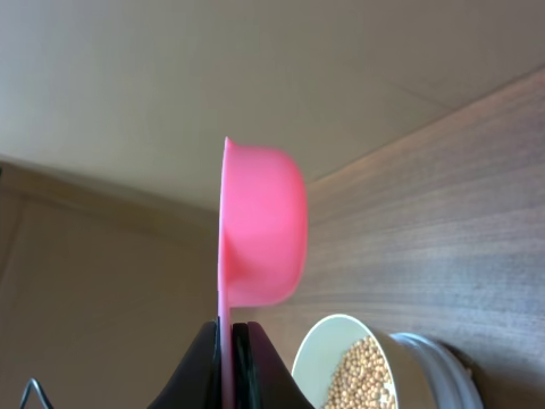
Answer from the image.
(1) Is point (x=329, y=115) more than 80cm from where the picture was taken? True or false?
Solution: false
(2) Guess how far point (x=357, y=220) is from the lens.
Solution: around 57.4cm
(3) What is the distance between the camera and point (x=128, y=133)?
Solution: around 66.8cm
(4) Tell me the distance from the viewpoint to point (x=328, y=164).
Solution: around 65.0cm
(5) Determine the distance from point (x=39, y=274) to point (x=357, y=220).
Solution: around 85.9cm
